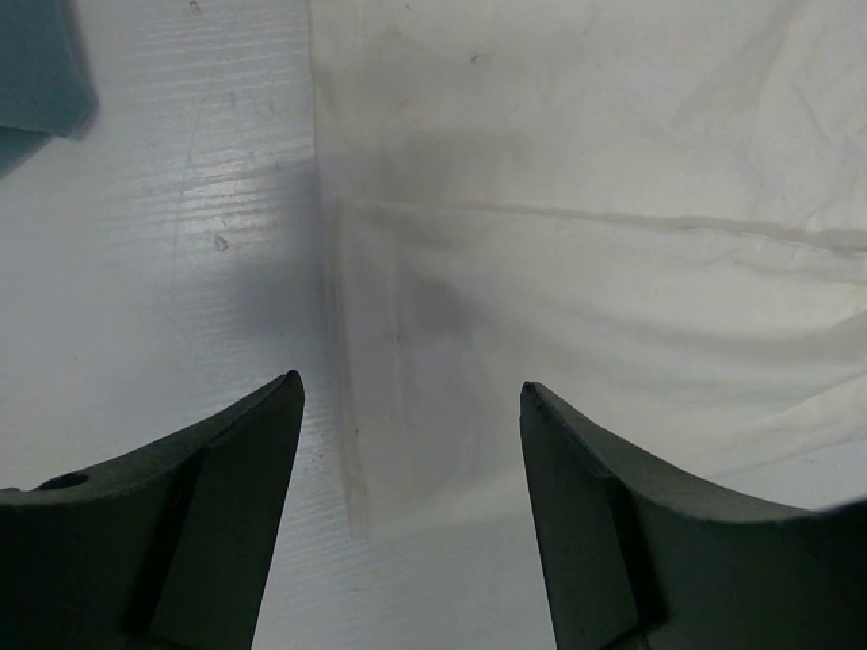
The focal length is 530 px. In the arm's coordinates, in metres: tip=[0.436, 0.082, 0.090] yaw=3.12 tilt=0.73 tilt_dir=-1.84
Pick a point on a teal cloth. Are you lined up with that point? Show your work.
Teal cloth: pixel (46, 98)
Where the gripper would land if lowered straight down: (379, 339)
Error right in the picture ~ -0.107 m
Error up in the picture ~ 0.085 m
Picture right, in the arm's axes = (cos(yaw), sin(yaw)) = (cos(3.12), sin(3.12)) = (-1.000, 0.022)
Picture up, in the arm's axes = (-sin(yaw), cos(yaw)) = (-0.022, -1.000)
Move = error right * picture right + error up * picture up = -0.107 * (-1.000, 0.022) + 0.085 * (-0.022, -1.000) = (0.105, -0.087) m
Target = tip + move = (0.436, 0.082) + (0.105, -0.087) = (0.541, -0.005) m
Distance to move = sqrt(0.105**2 + (-0.087)**2) = 0.136 m
Lined up (within 0.02 m)? 0.136 >= 0.02, so no
